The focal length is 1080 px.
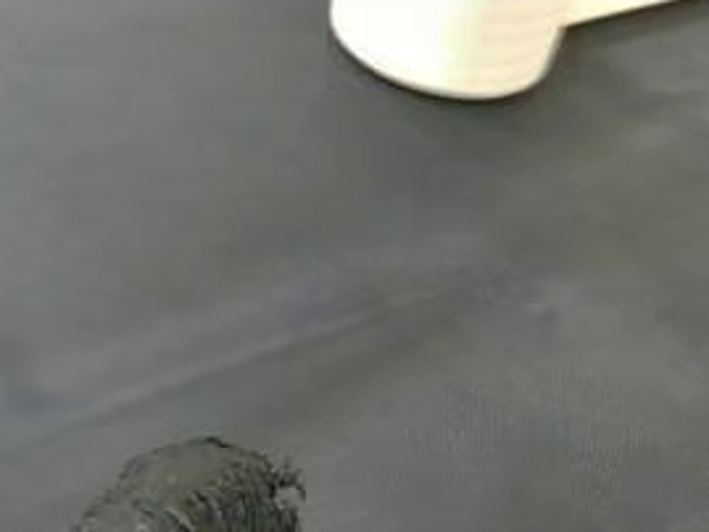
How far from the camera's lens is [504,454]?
0.183 metres

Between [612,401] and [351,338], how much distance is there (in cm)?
5.0

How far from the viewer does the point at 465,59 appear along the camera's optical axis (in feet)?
0.840

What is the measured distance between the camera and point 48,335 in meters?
0.185

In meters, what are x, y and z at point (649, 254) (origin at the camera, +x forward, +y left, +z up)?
(0.237, -0.066, 0.002)

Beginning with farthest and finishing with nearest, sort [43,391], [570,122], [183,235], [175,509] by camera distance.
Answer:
[570,122], [183,235], [43,391], [175,509]

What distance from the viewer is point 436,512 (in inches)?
6.70

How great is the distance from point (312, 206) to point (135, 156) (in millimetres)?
38

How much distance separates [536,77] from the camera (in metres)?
0.270

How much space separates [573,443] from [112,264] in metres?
0.090

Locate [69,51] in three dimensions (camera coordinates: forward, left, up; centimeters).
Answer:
(25.7, 6.4, 4.8)

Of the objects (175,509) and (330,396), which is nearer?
(175,509)

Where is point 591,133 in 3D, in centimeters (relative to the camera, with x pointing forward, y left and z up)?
(27.2, -6.0, 3.3)

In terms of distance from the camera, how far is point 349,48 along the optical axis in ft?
0.913

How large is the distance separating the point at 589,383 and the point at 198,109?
10.7 centimetres

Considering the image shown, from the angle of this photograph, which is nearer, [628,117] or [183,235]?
[183,235]

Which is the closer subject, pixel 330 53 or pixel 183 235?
pixel 183 235

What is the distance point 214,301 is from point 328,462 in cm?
4.2

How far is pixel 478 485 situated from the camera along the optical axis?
0.176 metres

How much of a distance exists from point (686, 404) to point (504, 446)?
4.2cm

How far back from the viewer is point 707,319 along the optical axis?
8.79 inches

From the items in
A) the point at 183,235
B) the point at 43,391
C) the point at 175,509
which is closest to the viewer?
the point at 175,509

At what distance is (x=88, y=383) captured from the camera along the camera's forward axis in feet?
0.585
